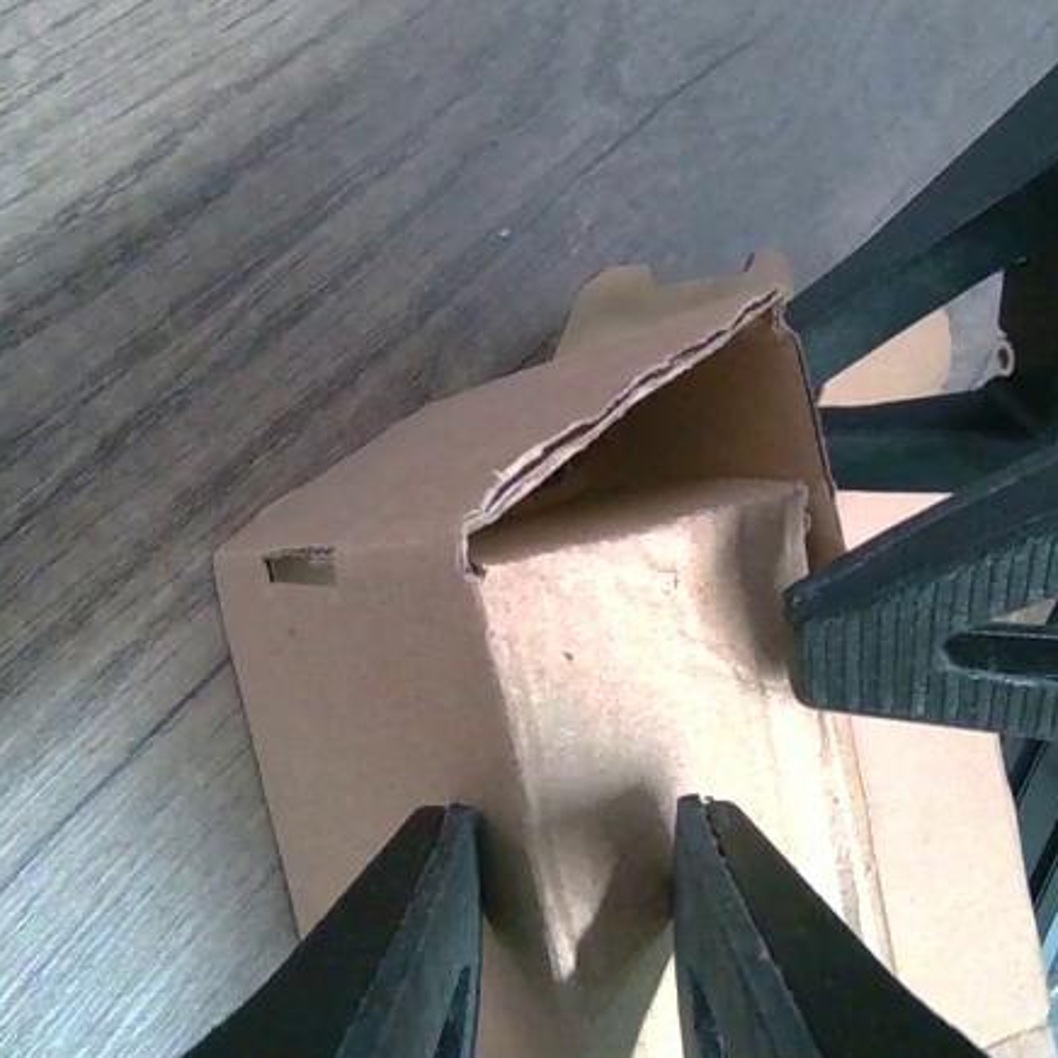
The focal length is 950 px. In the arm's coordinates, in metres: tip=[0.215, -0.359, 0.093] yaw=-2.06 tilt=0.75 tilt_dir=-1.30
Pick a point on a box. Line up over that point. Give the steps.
Box: at (515, 612)
Going straight down, the gripper lands at: (576, 859)
Gap right in the picture ≈ -0.010 m
Gap up in the picture ≈ 0.025 m
Picture right, in the arm's axes = (cos(yaw), sin(yaw)) = (cos(-2.06), sin(-2.06)) = (-0.470, -0.883)
Picture up, in the arm's axes = (-sin(yaw), cos(yaw)) = (0.883, -0.470)
Move = gap right × picture right + gap up × picture up = -0.010 × (-0.470, -0.883) + 0.025 × (0.883, -0.470) = (0.027, -0.003) m
Target = tip + move = (0.215, -0.359) + (0.027, -0.003) = (0.242, -0.362) m
Distance to move = √(0.027² + (-0.003)²) = 0.027 m
Lined up already (within 0.02 m)? 0.027 ≥ 0.02, so no
